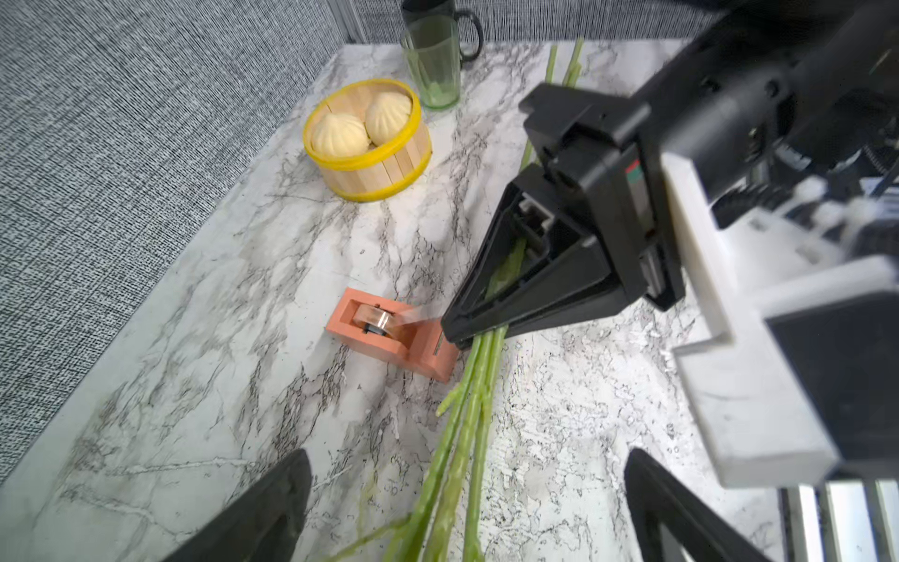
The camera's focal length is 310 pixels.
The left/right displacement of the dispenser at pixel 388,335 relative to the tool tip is 6.4 cm left.
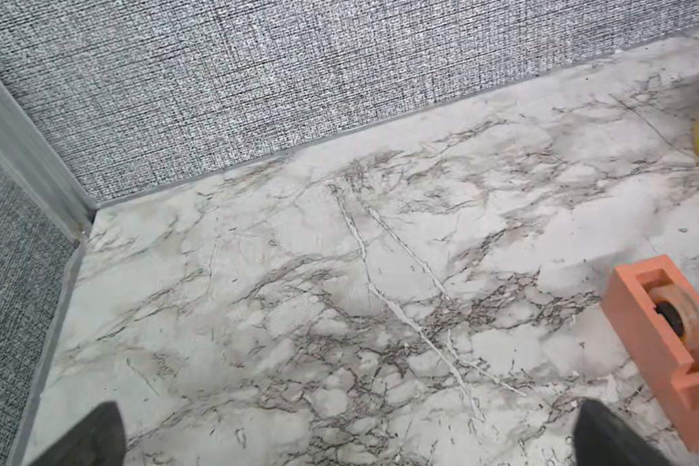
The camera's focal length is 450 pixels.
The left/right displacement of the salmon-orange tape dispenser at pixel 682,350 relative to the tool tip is 23.1 cm right.
